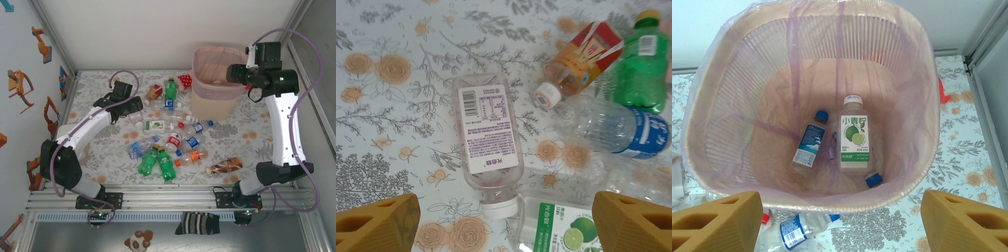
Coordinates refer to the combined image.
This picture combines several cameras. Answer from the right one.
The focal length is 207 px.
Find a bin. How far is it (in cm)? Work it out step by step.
Location: (924, 79)
Edges: (687, 106), (939, 106)
Apparent span = 939 - 687 = 252 px
True span ~ 25.3 cm
Distance from the camera = focal length * true span / apparent span = 207 * 25.3 / 252 = 20.8 cm
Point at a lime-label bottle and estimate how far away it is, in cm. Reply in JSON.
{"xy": [854, 137], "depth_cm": 39.5}
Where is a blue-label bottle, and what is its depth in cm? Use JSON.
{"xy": [809, 142], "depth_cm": 43.2}
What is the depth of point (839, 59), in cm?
34.3
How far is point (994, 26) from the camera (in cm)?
49.2
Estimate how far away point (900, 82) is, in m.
0.30
